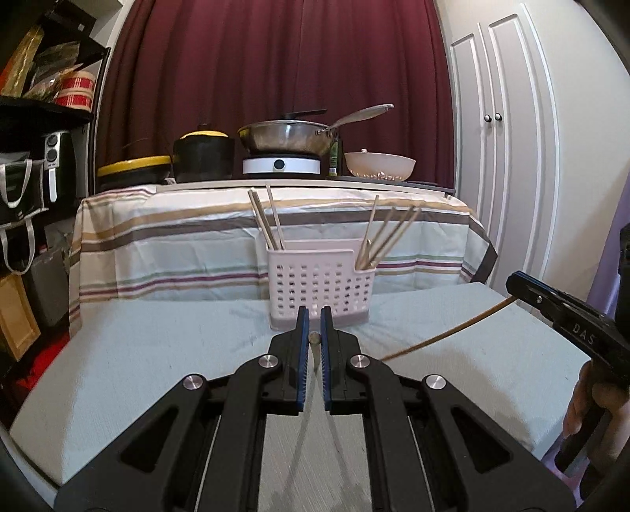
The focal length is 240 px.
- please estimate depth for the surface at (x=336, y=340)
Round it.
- 10 centimeters
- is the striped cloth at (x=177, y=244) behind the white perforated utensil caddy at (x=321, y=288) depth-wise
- Yes
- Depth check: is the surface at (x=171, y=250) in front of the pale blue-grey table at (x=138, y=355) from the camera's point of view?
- No
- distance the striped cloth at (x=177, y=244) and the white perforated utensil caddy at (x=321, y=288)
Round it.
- 39 centimeters
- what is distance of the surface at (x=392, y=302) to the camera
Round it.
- 50 centimeters
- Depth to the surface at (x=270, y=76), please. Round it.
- 89 centimeters
